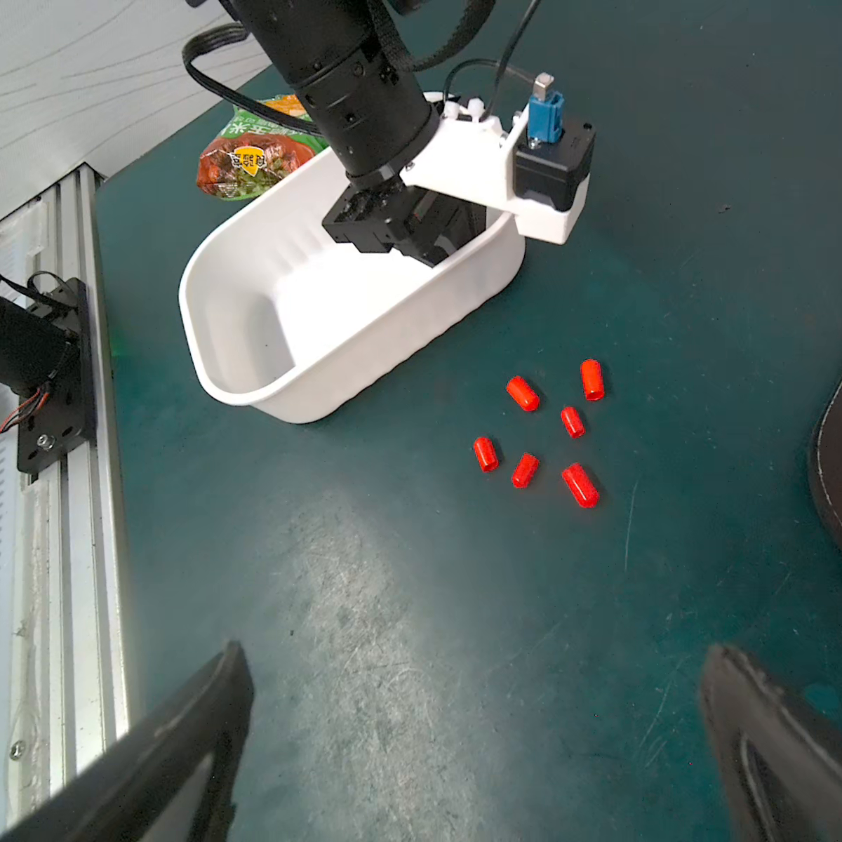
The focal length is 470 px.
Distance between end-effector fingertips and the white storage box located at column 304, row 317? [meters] 0.361
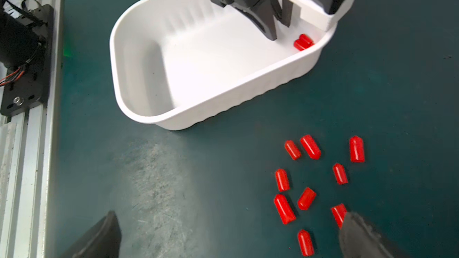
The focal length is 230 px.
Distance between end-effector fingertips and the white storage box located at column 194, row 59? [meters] 0.268
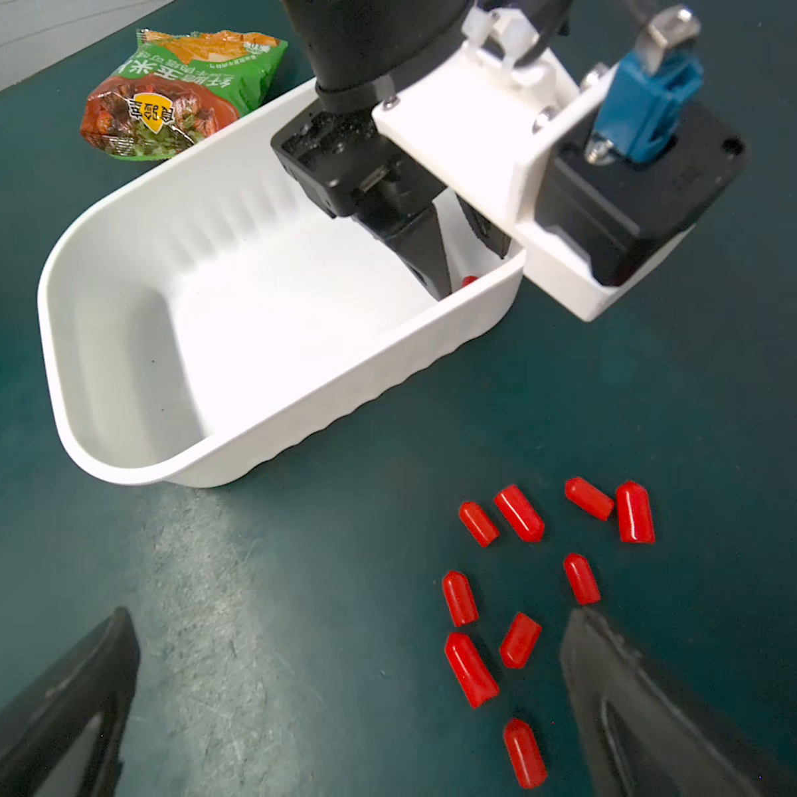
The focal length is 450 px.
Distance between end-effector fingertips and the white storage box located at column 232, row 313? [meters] 0.233
